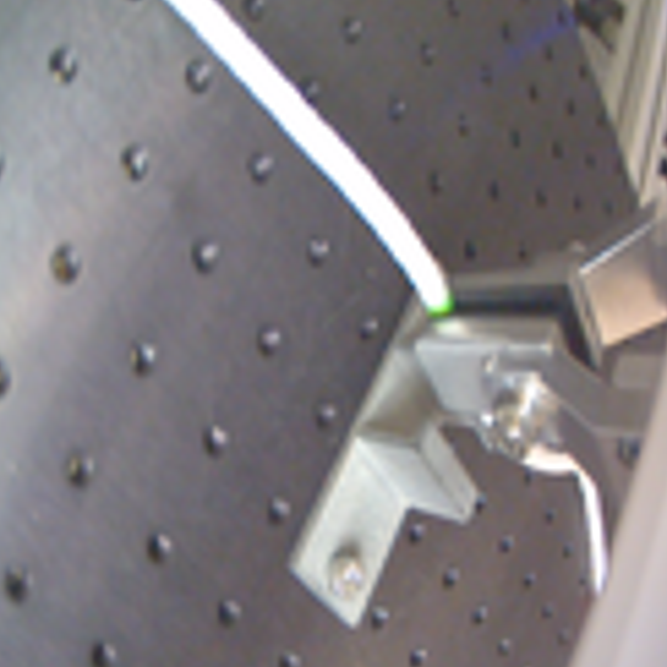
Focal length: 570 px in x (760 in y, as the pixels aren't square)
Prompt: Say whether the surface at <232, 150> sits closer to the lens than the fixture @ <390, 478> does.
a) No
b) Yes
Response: b)

